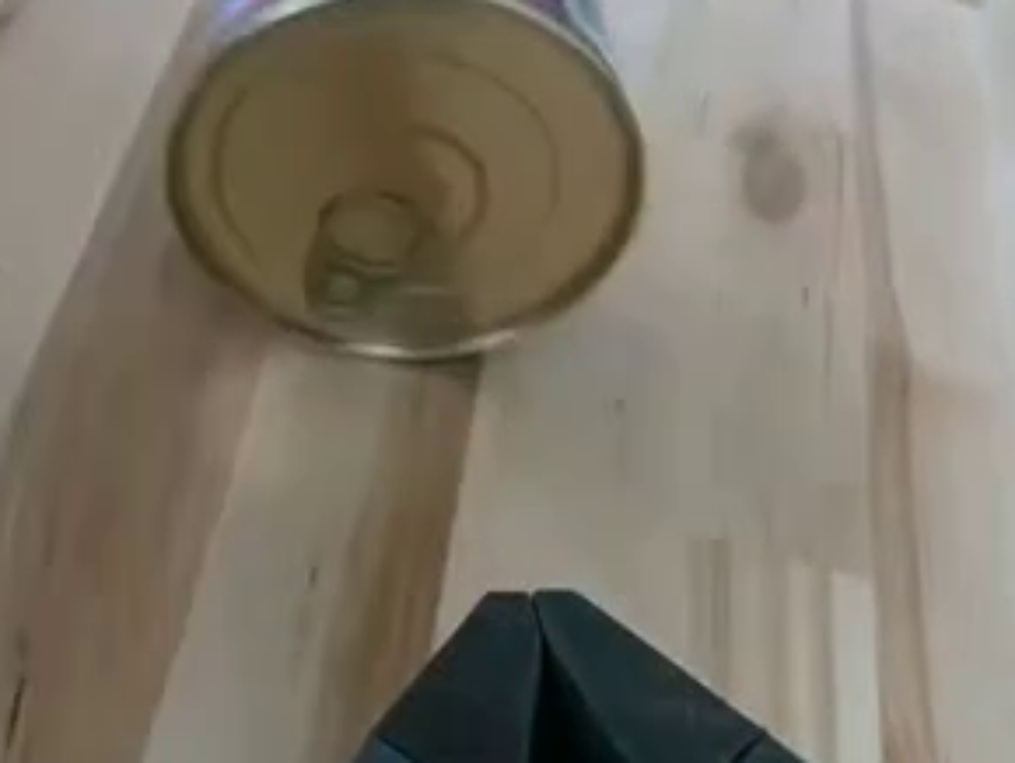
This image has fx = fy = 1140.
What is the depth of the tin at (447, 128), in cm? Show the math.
Actual span ≈ 8.0 cm
Edges: (214, 37), (637, 203)
Span in the image = sqrt((637 - 214)^2 + (203 - 37)^2) = 454 px
Distance from the camera = focal length * actual span / span in the image = 1140 * 8.0 / 454 = 20.1 cm
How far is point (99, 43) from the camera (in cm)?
27.3
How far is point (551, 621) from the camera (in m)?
0.097
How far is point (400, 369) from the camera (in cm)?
24.0
